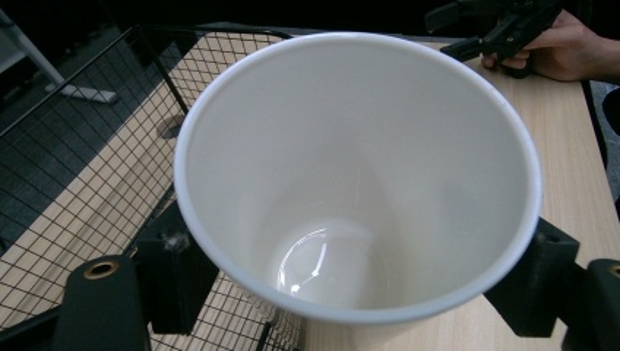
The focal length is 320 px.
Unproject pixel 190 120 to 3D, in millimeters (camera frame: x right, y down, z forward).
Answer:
(-22, -10, 59)

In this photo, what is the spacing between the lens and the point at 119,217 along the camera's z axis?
36.0cm

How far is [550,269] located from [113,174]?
1.490 feet

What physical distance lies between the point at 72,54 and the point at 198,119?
2.77 meters

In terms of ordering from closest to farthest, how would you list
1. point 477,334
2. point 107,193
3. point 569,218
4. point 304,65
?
point 304,65 < point 477,334 < point 569,218 < point 107,193

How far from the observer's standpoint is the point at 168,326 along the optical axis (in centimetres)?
7.0

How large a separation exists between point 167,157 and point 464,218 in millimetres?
406

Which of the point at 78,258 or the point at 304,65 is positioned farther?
the point at 78,258

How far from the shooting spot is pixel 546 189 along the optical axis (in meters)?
0.32

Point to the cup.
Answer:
(351, 182)

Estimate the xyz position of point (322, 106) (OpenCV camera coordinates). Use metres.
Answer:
(0.003, -0.018, 0.083)

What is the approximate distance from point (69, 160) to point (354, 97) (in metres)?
1.69

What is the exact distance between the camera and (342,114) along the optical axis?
0.280ft

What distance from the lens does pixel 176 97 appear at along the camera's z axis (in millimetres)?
354

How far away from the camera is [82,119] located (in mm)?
1532

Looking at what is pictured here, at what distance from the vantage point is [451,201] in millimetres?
78

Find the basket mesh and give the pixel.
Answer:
(88, 146)

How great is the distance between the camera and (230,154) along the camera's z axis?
2.93 inches

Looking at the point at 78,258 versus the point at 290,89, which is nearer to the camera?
the point at 290,89
